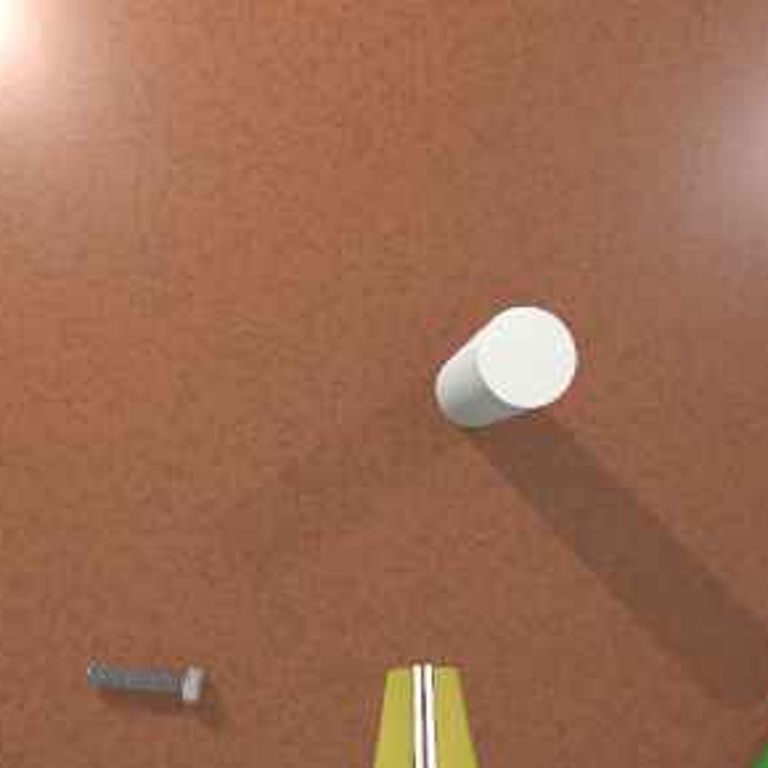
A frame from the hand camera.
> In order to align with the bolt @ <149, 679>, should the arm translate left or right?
Left
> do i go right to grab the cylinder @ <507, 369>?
Yes
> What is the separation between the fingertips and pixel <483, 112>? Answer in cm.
Approx. 29.2 cm
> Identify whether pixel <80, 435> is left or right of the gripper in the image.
Left
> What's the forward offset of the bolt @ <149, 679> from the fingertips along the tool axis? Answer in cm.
Approx. 14.1 cm
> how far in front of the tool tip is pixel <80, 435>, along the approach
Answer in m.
Approx. 0.183 m
